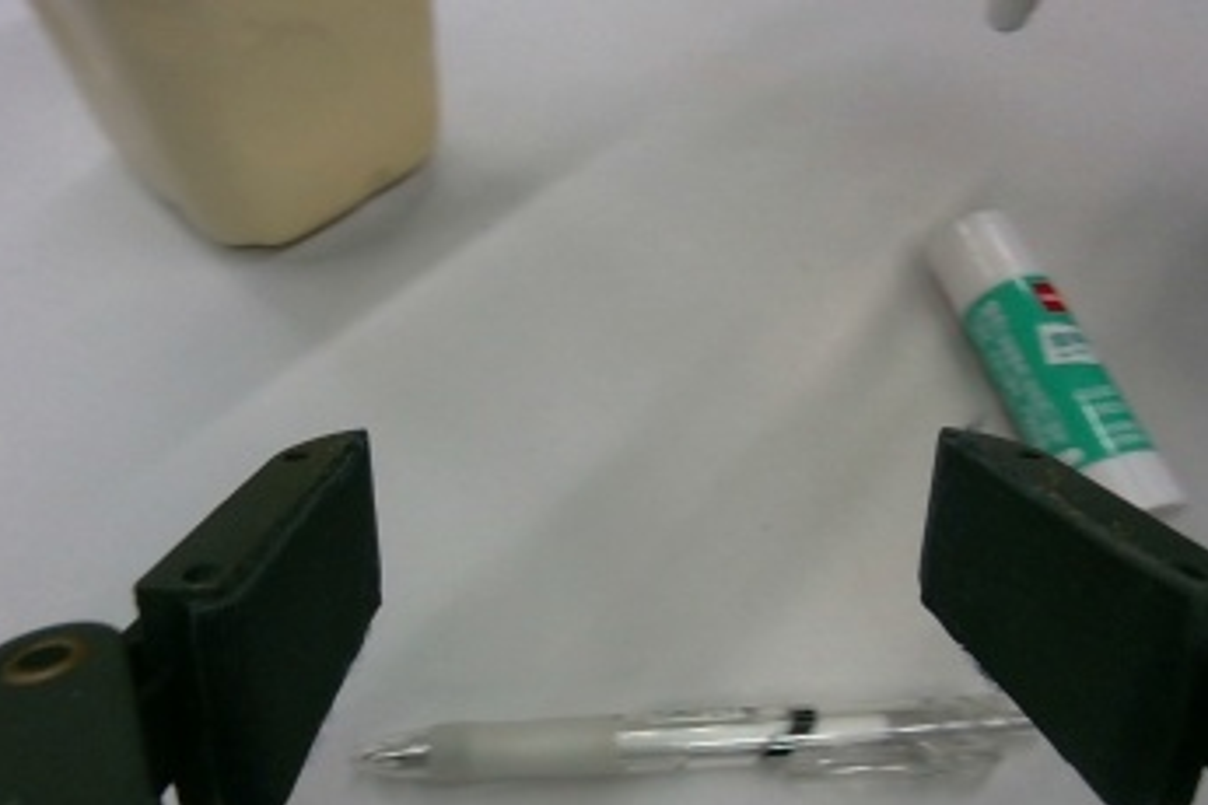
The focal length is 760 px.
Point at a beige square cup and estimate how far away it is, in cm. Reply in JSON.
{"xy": [260, 96], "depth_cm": 17.9}
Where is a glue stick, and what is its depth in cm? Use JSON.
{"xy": [1073, 418], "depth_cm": 19.1}
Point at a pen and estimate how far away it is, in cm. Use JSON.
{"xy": [922, 736], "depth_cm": 16.5}
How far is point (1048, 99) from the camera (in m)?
0.301
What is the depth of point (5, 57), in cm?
26.2
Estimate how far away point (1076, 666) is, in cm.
7.7
